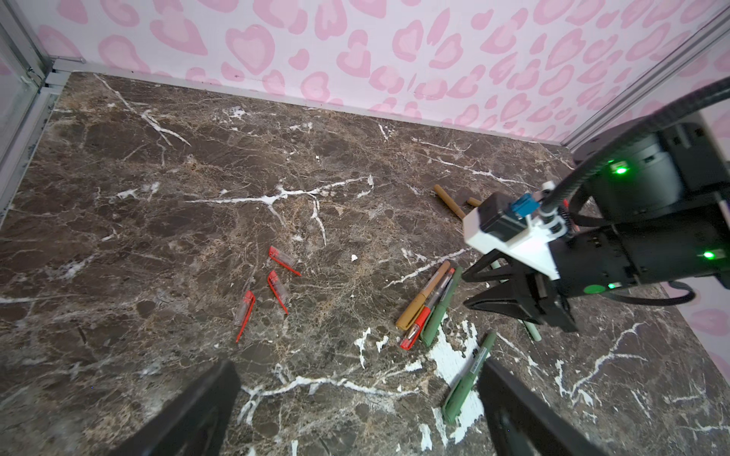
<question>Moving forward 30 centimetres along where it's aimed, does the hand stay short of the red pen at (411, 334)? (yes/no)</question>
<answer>no</answer>
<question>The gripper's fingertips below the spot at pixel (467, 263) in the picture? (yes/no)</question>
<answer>yes</answer>
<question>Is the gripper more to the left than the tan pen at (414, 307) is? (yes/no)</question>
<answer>yes</answer>
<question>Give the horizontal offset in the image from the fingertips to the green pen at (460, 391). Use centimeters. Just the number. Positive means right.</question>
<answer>13.2</answer>
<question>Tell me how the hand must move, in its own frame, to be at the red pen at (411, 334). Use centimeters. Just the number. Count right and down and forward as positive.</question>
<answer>(7.7, 17.7, 17.6)</answer>
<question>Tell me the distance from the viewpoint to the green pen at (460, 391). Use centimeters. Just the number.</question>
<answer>31.5</answer>
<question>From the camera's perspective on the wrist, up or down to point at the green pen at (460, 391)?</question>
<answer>down</answer>
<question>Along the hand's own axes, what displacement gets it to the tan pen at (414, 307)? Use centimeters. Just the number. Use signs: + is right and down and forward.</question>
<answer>(8.4, 15.9, 20.2)</answer>
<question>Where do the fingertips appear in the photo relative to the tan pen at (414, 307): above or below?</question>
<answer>below</answer>
